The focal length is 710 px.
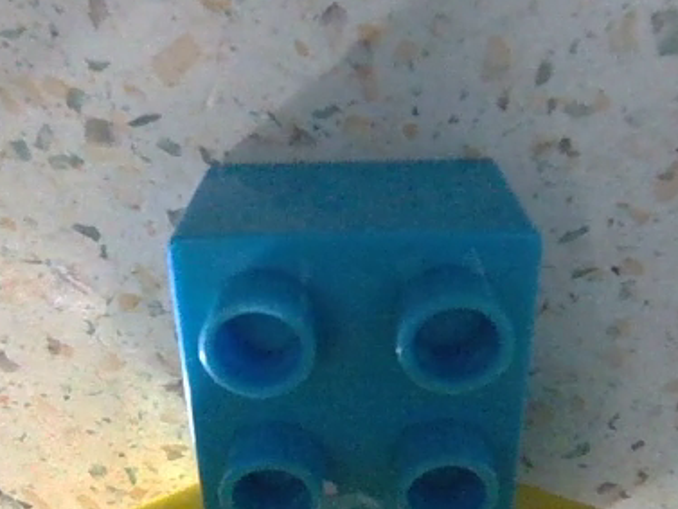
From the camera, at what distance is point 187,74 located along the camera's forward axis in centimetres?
7.1

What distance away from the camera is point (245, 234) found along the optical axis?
60 millimetres

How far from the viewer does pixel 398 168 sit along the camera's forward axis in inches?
2.88

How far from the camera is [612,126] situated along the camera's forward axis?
0.242 ft

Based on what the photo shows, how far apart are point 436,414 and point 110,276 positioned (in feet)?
0.133

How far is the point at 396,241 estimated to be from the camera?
0.195ft

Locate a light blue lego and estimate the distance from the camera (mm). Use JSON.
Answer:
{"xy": [353, 360], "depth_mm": 64}

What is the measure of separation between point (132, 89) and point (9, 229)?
2.2cm

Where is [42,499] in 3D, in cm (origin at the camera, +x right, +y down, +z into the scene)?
(-4.0, 3.3, 9.6)

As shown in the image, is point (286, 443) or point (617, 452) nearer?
point (286, 443)

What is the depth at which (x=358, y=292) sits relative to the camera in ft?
0.201

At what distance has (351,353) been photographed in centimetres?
6.4

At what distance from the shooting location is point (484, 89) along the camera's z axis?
0.072 m

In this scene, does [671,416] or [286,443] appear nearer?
[286,443]

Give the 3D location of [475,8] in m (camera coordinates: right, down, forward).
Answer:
(0.013, -0.024, 0.069)

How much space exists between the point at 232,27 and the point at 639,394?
0.066 m
